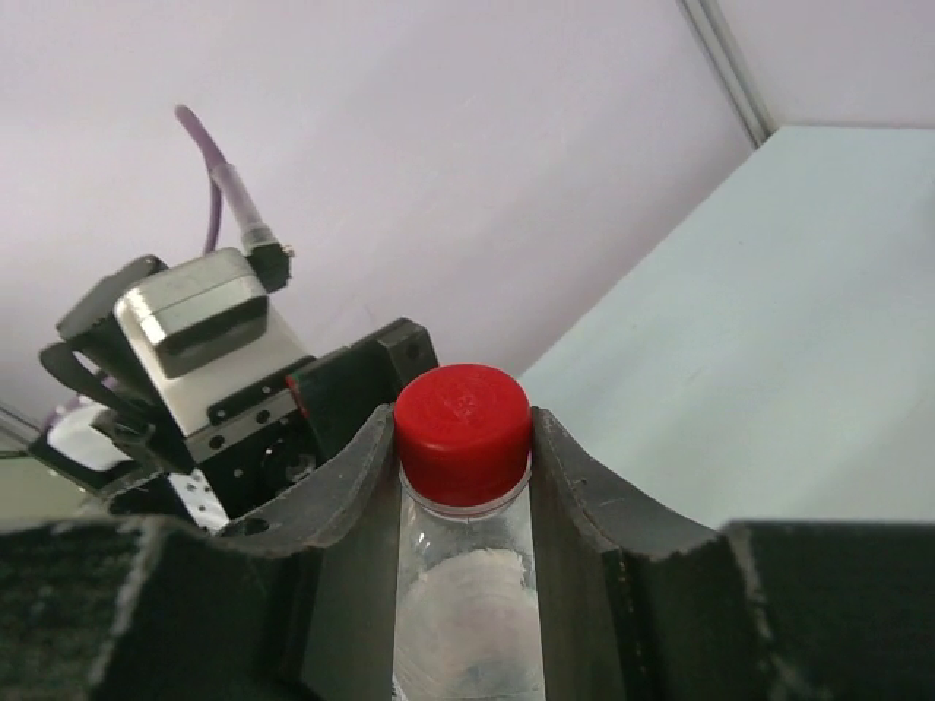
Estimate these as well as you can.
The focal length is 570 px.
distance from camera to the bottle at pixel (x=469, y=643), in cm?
around 15 cm
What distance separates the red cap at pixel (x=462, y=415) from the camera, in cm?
around 13 cm
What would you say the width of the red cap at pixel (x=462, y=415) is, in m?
around 0.03 m
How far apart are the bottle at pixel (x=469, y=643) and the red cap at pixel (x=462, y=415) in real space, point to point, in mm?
around 66 mm
